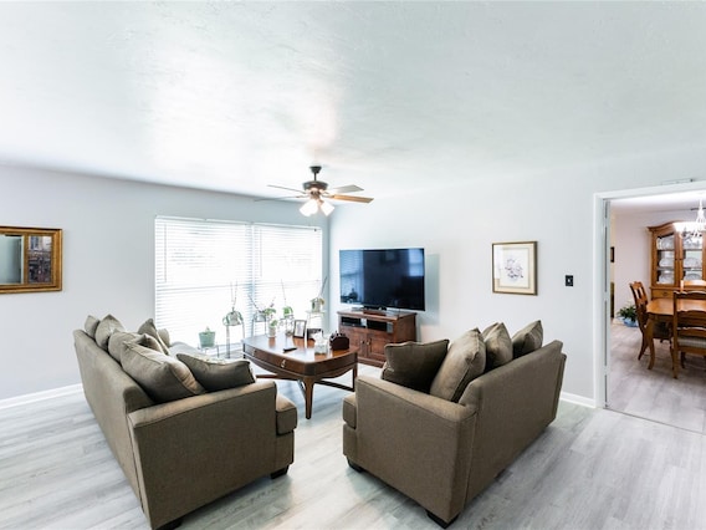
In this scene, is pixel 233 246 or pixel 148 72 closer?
pixel 148 72

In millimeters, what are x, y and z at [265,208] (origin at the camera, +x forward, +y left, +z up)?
(5403, 1322, 856)

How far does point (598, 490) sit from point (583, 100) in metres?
2.39

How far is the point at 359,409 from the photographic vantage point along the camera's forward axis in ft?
7.68

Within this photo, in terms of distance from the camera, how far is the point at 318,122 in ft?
8.15

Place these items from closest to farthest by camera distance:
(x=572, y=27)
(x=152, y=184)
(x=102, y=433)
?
(x=572, y=27), (x=102, y=433), (x=152, y=184)

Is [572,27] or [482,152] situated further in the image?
[482,152]

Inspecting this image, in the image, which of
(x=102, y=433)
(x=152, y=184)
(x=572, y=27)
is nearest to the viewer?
(x=572, y=27)

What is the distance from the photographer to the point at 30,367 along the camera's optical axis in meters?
3.63

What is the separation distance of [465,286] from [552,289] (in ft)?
3.31

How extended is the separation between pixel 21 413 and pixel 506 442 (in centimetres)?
424

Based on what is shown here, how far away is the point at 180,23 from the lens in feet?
4.71

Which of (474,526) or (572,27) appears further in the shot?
(474,526)

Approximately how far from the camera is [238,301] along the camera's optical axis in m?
5.12

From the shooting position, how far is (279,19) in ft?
4.67

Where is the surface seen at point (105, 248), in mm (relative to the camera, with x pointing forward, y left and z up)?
(4030, 2789, 190)

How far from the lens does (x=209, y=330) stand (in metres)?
4.73

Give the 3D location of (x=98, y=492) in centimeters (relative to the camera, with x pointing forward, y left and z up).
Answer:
(223, 158, -141)

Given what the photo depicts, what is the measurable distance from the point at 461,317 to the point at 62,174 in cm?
479

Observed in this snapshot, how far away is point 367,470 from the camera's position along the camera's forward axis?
7.73 feet

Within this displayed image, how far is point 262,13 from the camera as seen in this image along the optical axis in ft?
4.55

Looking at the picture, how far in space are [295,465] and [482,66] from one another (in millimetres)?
2694

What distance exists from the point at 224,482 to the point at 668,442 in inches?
129
